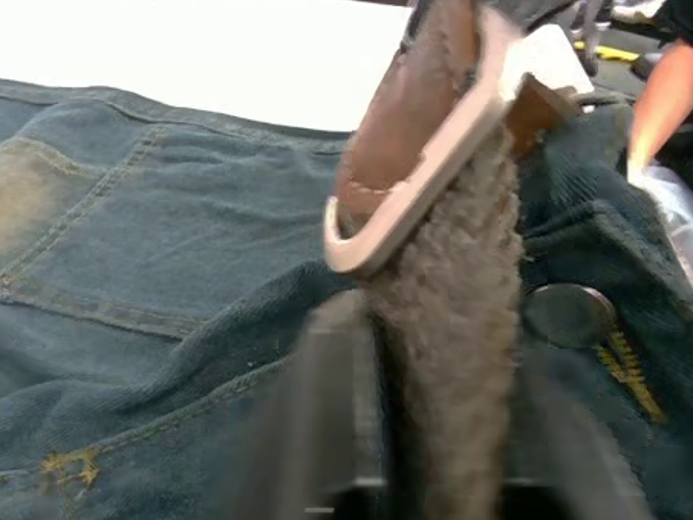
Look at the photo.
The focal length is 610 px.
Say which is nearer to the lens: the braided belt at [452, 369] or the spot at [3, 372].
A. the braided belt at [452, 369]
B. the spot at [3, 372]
A
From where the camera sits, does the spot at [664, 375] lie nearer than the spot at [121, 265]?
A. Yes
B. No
A
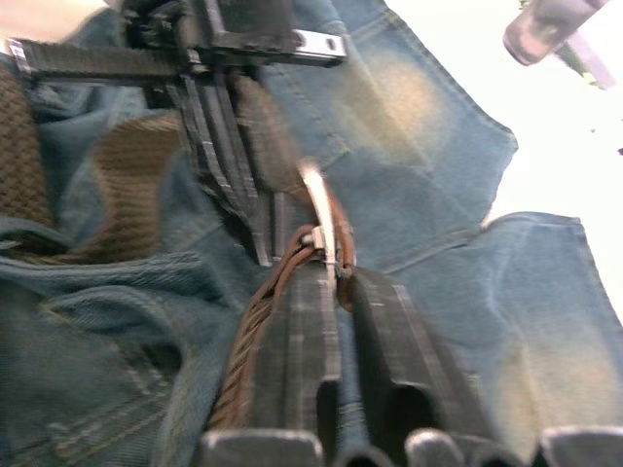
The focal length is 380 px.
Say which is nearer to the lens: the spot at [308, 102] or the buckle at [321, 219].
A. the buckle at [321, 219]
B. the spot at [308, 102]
A
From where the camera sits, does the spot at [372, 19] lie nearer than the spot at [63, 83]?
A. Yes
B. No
B
